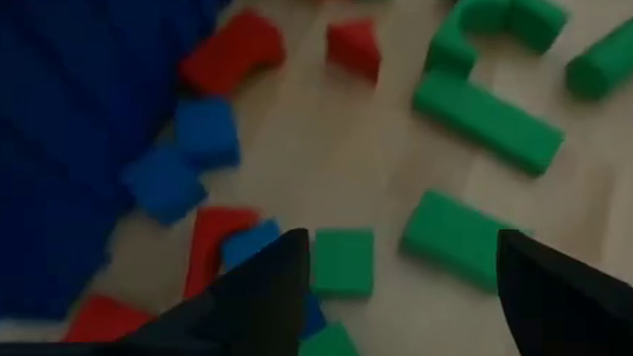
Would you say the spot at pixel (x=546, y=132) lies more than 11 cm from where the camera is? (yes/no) Yes
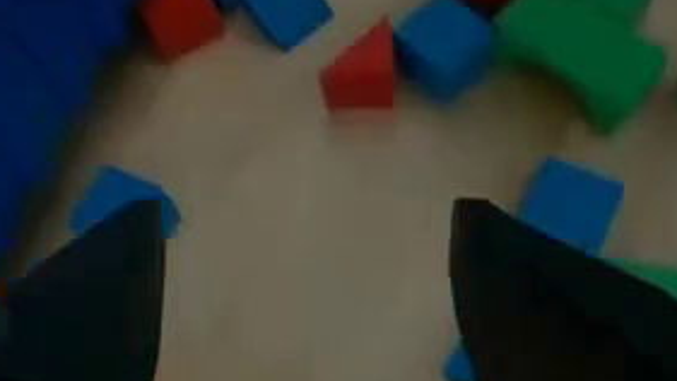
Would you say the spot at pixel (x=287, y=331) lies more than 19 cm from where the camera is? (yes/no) Yes
